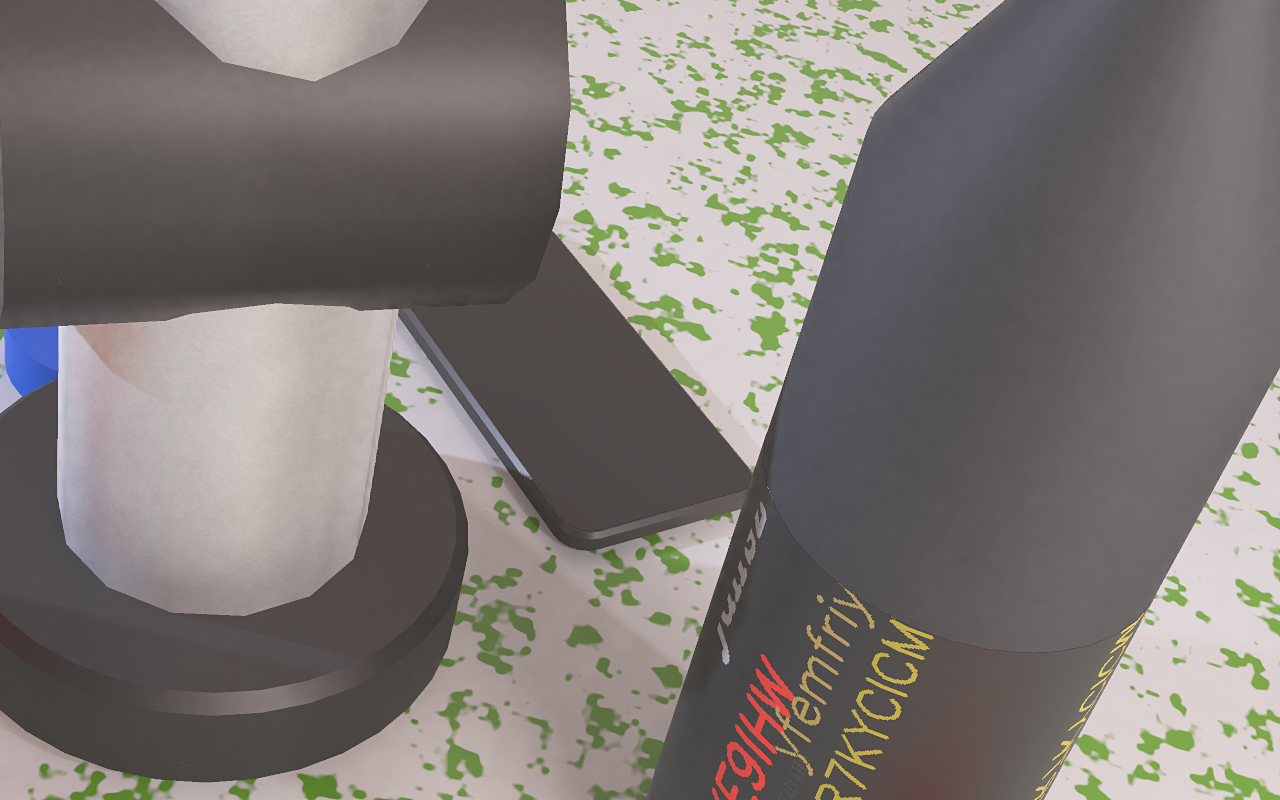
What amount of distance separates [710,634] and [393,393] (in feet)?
0.753

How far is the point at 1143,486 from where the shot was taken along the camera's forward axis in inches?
13.39

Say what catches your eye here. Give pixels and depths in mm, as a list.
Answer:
- phone (581, 409): 624 mm

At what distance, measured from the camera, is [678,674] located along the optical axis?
554 mm

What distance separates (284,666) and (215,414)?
2.96 inches

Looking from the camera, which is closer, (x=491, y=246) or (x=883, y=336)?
(x=883, y=336)

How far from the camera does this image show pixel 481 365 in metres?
0.630

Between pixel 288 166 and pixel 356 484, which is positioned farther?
pixel 356 484

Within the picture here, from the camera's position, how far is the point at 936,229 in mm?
325

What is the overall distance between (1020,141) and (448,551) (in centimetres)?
25.3

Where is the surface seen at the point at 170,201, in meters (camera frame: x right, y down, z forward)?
(-0.096, -0.041, 0.383)

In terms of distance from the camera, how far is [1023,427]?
0.331 m

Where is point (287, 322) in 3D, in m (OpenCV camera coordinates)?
(-0.081, -0.018, 0.431)

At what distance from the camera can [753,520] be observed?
39.6 cm

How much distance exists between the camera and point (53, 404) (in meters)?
0.536

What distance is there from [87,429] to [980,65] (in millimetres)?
247

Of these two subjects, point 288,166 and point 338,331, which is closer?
point 288,166

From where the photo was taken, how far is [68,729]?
1.568 ft
